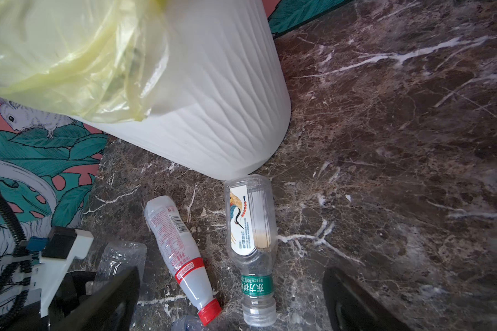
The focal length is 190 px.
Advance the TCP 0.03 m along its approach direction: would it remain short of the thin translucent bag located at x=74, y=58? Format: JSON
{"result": true}

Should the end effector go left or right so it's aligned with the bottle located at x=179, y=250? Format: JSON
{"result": "left"}

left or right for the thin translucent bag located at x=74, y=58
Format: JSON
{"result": "left"}

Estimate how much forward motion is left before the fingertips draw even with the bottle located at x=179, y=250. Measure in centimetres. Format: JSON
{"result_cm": 14.0}

